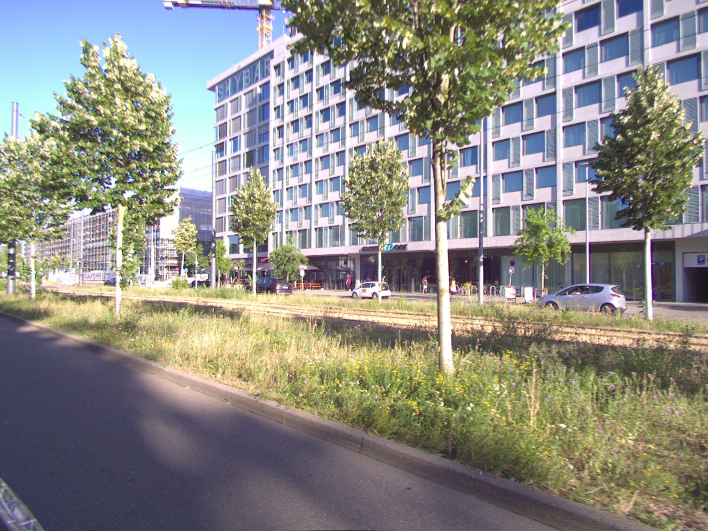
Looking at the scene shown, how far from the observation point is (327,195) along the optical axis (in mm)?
52281

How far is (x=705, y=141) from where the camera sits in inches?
480

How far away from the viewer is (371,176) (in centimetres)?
2041

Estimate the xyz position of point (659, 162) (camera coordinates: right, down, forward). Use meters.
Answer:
(8.36, -2.74, 12.33)

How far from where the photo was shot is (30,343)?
30.7 ft

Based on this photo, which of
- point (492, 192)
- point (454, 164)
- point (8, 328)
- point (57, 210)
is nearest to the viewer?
point (454, 164)

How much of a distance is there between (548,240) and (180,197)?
23.7 metres

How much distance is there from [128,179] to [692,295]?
38.9m

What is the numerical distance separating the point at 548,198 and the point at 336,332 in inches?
1215

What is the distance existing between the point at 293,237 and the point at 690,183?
4768 centimetres

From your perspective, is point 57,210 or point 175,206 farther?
point 57,210

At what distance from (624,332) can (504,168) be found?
95.5 ft

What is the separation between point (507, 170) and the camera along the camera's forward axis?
1474 inches

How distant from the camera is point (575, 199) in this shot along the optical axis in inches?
1340

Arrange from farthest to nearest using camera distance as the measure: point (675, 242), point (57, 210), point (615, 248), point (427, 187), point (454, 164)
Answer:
point (427, 187), point (615, 248), point (675, 242), point (57, 210), point (454, 164)

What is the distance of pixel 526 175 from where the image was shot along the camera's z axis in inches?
1436

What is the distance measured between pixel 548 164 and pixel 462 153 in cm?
3394

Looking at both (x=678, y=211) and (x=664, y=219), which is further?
(x=664, y=219)

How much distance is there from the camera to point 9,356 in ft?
25.7

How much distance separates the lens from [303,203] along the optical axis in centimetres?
5547

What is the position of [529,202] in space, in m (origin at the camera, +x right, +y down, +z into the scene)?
(14.18, -4.97, 36.18)

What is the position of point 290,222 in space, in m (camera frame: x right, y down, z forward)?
(-8.31, -5.44, 57.54)

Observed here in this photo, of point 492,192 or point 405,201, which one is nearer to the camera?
point 405,201
